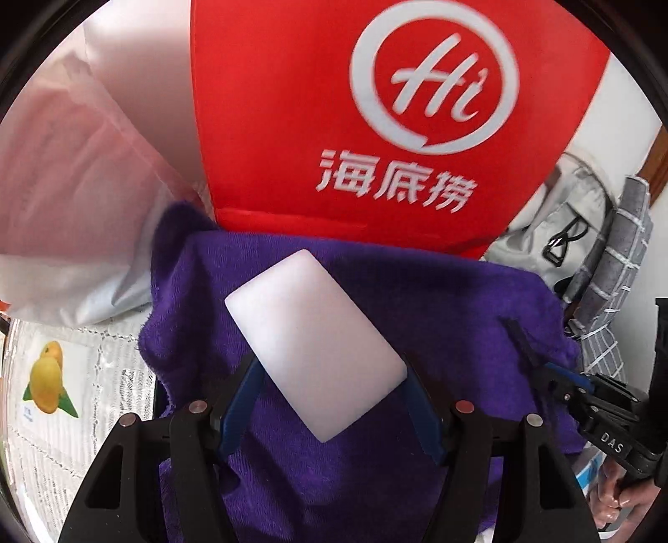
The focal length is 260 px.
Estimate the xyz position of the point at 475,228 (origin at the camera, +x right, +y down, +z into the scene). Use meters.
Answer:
(0.110, -0.046, 0.167)

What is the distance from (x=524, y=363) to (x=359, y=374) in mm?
204

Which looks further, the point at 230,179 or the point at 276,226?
the point at 276,226

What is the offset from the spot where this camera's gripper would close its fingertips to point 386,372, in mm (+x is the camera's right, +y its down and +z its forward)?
(23, -1, -31)

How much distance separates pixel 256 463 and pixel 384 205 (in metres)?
0.170

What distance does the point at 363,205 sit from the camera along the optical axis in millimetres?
149

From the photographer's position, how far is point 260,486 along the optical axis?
108 millimetres

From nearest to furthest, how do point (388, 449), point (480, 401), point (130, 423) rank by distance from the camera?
point (130, 423) < point (388, 449) < point (480, 401)

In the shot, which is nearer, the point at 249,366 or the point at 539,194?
the point at 249,366

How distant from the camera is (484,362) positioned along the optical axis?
18.6 centimetres

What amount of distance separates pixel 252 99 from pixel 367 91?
0.051 metres

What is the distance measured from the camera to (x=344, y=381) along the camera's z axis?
0.099 m

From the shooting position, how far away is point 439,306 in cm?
20.1

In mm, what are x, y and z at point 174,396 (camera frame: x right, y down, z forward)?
(-78, 53, 104)

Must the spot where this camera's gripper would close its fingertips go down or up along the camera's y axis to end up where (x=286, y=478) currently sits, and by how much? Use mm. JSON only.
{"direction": "down", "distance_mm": 76}

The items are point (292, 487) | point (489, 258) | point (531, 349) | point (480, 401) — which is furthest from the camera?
point (489, 258)

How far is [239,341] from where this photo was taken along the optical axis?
0.521ft

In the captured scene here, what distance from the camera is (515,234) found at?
0.681 ft

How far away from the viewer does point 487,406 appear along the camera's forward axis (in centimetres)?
16.6

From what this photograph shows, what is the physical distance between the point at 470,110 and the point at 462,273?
0.446 feet

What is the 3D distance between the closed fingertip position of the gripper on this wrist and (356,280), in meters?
0.072

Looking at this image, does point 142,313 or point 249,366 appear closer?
point 249,366

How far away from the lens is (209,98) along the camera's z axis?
8.4 centimetres

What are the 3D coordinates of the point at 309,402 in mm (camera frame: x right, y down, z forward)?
(-8, 44, 95)

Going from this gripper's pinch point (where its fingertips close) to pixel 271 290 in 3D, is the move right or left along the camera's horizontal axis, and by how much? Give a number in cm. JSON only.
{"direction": "left", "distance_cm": 2.6}

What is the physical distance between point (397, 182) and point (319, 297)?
80mm

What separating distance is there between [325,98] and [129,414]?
0.146 meters
